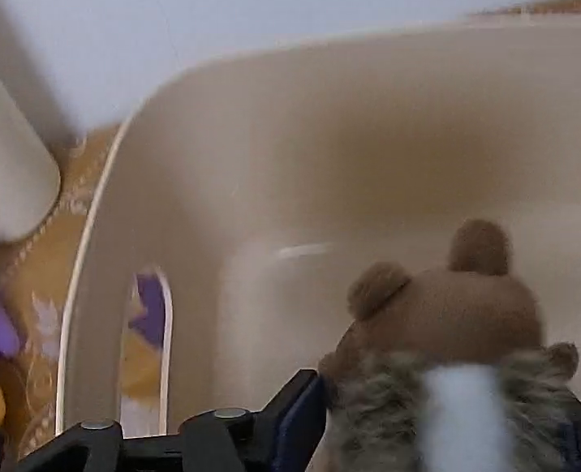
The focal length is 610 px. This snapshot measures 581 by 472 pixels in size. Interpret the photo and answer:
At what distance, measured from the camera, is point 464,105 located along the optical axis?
0.210 metres

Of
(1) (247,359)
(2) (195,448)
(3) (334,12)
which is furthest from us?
(3) (334,12)

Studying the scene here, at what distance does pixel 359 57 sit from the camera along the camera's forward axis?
0.196 m

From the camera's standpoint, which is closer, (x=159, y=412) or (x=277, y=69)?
(x=277, y=69)

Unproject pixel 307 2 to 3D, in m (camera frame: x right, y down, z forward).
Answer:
(0.005, -0.133, 0.332)

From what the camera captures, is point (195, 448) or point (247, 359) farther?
point (247, 359)

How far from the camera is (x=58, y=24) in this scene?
31.2 centimetres

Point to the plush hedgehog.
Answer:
(447, 358)

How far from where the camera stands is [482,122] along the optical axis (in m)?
0.216

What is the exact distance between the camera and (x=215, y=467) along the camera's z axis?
0.088m

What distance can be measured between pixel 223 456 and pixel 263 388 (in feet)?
0.550

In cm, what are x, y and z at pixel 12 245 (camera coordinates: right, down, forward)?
(-16.9, 0.4, 34.0)

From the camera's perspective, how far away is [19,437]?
0.275 m

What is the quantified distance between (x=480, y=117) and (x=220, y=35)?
0.187m

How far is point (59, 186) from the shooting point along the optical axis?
0.347 meters

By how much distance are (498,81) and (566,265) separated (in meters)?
0.100

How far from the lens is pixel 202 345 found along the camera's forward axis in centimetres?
26.7

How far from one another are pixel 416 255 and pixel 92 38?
0.220m
